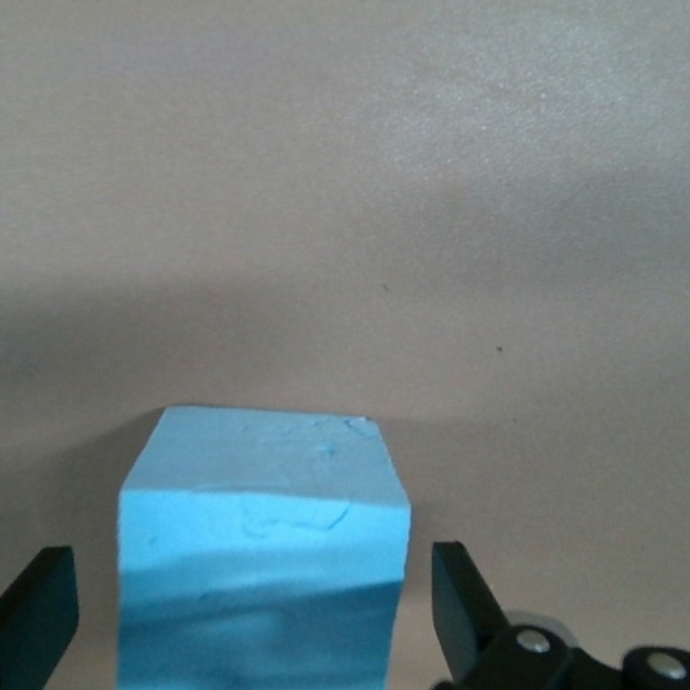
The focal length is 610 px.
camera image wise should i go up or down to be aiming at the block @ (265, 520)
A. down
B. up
B
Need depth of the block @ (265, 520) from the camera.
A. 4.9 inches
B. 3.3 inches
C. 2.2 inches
A
